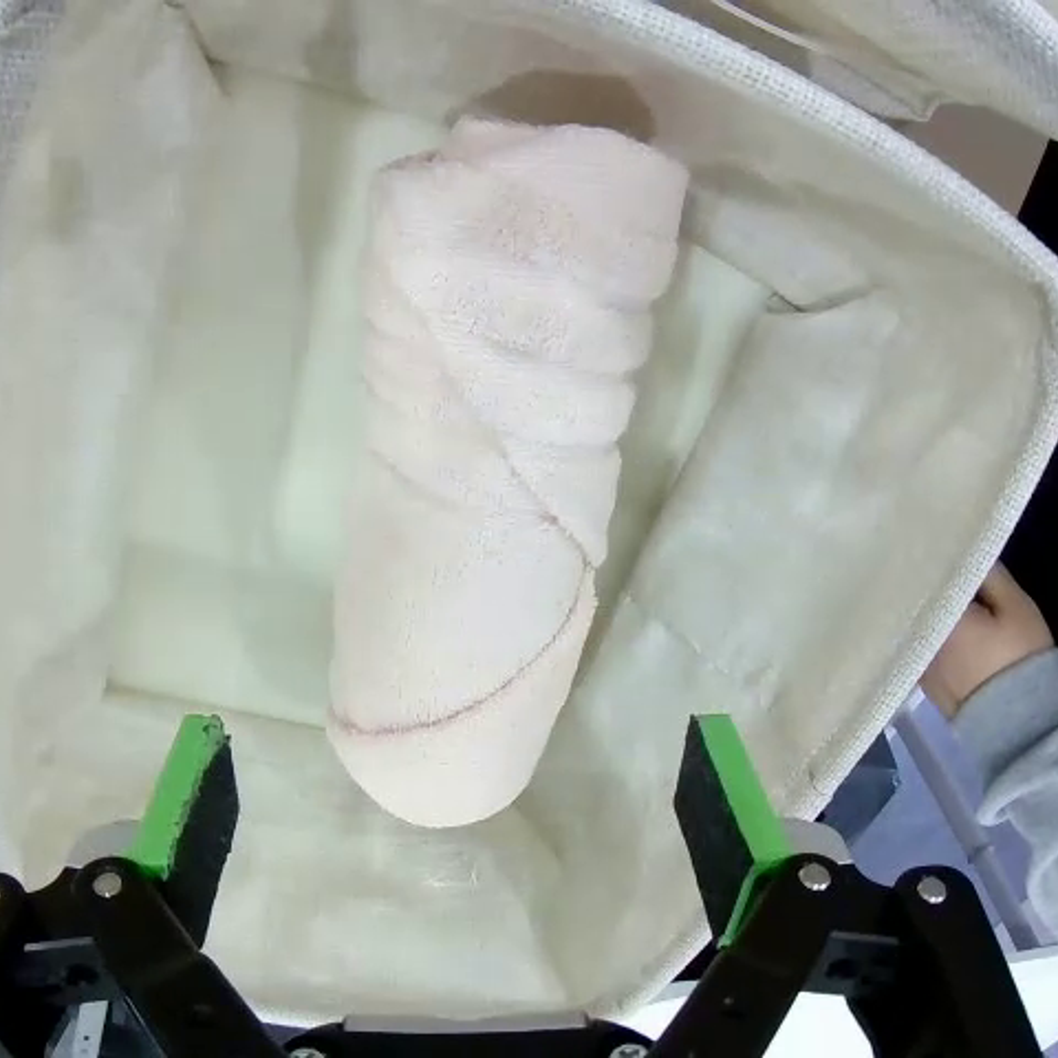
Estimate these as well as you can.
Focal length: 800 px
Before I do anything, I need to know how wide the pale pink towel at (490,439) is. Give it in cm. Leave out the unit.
6.5
